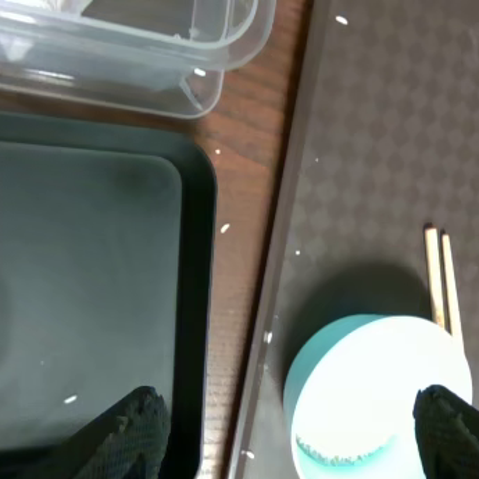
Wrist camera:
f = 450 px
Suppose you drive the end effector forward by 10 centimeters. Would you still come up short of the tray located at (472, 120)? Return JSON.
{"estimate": true}
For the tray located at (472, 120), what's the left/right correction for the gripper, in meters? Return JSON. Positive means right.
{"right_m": 0.128}
